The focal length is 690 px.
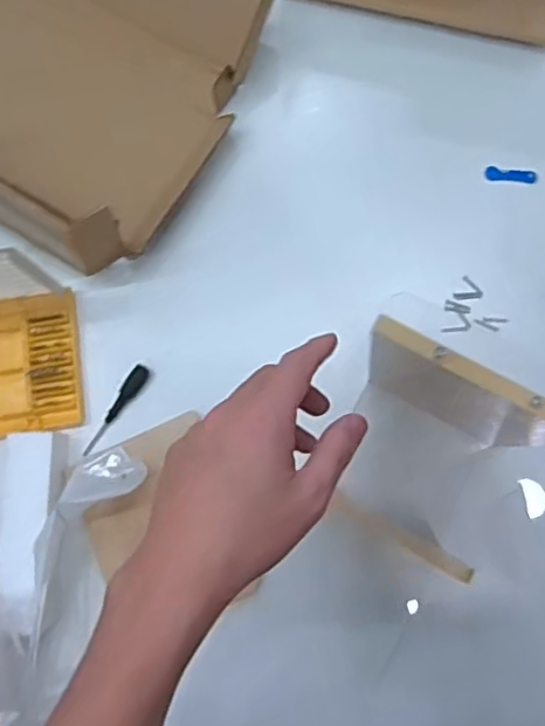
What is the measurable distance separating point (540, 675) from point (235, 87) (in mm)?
730

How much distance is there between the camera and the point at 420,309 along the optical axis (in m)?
0.776

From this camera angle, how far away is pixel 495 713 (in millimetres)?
700

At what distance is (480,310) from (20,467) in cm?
52.0

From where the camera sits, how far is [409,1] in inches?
31.40

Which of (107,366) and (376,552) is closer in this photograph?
(376,552)

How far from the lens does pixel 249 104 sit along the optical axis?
83.3 cm

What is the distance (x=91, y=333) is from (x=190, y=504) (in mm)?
487

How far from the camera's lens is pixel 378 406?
74.3 cm

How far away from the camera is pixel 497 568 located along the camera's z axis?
0.730 metres

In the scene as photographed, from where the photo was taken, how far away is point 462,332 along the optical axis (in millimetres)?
758

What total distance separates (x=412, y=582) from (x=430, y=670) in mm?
86

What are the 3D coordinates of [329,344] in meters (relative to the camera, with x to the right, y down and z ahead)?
(0.036, -0.013, 0.422)

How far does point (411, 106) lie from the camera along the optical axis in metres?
0.796

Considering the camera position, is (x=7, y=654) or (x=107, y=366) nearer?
(x=7, y=654)

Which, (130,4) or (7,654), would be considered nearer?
(7,654)

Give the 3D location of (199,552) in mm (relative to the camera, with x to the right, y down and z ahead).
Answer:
(-34, 92, 349)

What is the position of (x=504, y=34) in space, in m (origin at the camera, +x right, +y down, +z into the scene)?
(0.282, -0.399, 0.785)

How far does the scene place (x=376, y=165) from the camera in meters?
0.808

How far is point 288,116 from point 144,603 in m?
0.644

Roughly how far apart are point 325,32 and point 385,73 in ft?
0.309
